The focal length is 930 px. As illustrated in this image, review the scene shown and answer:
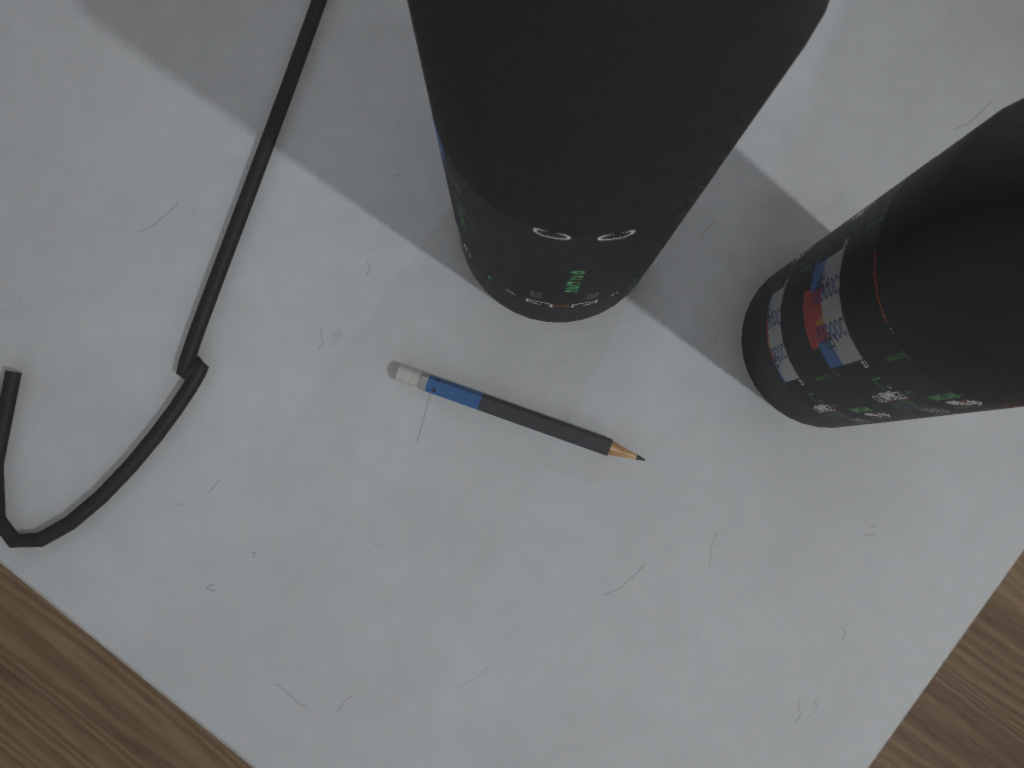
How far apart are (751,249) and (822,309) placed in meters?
0.115

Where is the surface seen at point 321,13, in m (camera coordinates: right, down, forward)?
(-0.085, -0.166, 0.417)

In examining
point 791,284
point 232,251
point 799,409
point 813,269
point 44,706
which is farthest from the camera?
point 44,706

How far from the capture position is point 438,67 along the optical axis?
19.1 centimetres

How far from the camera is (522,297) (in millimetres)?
365

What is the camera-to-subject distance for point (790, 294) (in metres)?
0.340

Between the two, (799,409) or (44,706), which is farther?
(44,706)

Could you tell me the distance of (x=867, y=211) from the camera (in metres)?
0.285

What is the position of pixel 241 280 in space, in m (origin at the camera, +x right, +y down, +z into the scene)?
(-0.119, -0.046, 0.410)

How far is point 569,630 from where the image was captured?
1.303 feet

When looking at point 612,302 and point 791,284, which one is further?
point 612,302

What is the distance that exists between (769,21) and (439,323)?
0.258 meters

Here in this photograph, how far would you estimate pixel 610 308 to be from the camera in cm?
40.9

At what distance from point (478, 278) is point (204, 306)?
12.0 cm

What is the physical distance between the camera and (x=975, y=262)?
0.699ft

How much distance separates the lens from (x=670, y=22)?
15.7cm

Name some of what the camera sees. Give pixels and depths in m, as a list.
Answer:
- pencil (512, 412): 0.398 m

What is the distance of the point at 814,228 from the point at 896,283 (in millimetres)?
175
